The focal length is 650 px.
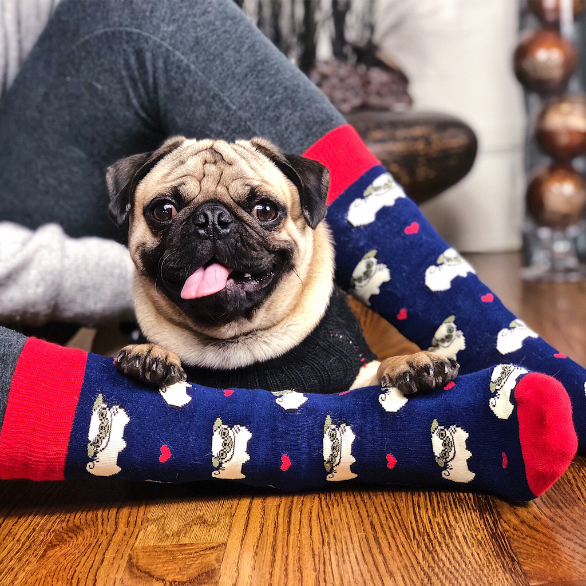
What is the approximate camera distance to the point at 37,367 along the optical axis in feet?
2.54

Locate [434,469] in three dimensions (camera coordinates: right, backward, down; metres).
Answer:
(0.17, -0.79, 0.21)

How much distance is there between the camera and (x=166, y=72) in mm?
1061

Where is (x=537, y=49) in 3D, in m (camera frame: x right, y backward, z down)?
(0.85, -2.27, -0.85)

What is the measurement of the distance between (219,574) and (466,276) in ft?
1.92

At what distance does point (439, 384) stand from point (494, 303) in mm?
246

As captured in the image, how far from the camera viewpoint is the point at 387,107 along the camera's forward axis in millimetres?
2502

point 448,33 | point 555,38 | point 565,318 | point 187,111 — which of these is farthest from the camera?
point 448,33

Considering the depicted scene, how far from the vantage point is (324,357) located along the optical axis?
0.94 m

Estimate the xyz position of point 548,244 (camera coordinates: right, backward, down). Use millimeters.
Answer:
(974, -2471, -184)

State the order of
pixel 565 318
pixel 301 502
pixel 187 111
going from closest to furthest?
1. pixel 301 502
2. pixel 187 111
3. pixel 565 318

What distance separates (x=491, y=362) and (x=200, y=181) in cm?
50

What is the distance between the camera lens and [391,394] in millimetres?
823

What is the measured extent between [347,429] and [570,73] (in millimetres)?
2005

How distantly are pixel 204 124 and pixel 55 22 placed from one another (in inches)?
13.8

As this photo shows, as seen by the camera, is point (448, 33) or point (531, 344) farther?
point (448, 33)

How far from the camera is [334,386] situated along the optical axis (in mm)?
942

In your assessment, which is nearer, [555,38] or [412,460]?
[412,460]

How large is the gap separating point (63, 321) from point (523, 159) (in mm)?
2215

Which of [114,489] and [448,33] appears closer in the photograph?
[114,489]

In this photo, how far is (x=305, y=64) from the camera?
8.18 feet

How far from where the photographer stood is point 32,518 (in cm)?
81

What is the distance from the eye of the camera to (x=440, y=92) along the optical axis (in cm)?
289
